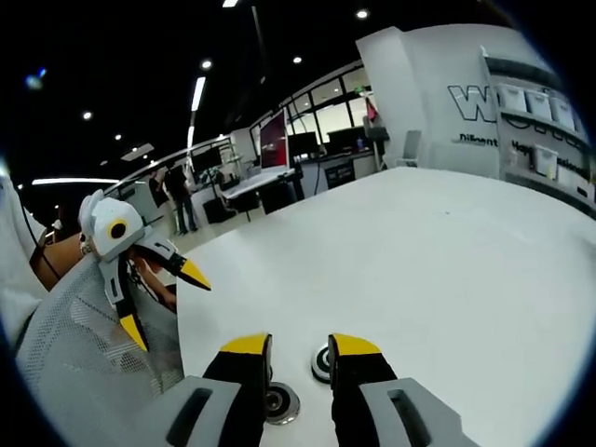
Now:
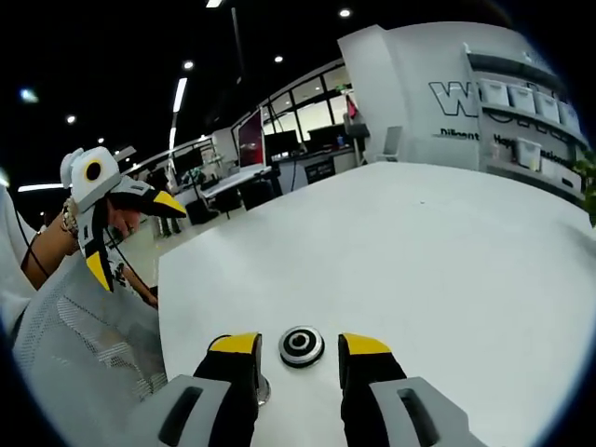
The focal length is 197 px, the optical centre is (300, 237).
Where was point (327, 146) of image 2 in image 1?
[347, 149]
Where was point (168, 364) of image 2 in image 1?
[185, 371]
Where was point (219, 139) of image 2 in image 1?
[237, 138]
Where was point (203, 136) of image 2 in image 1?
[221, 135]
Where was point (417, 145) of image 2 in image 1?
[438, 151]
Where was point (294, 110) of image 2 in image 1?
[313, 111]
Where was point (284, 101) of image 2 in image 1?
[303, 102]
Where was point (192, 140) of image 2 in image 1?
[210, 139]
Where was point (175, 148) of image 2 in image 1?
[193, 147]
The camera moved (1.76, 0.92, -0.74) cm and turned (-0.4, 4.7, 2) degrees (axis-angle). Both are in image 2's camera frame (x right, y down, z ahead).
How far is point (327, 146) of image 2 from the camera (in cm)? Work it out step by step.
In image 1: (347, 149)
Lens distortion: too large to triangulate
Depth by eye ~ 237.6 cm
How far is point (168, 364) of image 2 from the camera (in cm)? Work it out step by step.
In image 1: (185, 371)
Lens distortion: too large to triangulate
Depth by eye ~ 16.6 cm
